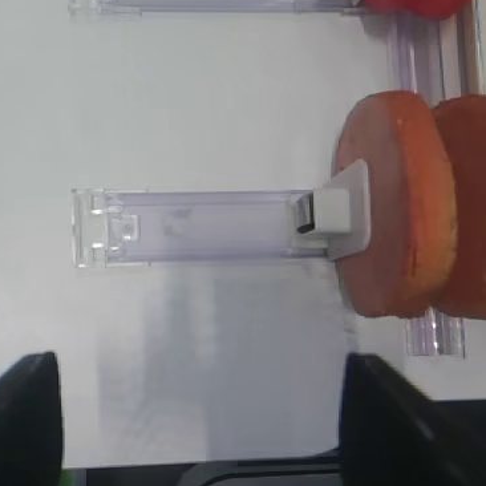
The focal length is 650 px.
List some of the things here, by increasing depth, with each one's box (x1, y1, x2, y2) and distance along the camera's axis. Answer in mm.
1. orange round sponge: [333, 92, 457, 317], 233 mm
2. clear plastic rail: [73, 190, 327, 268], 317 mm

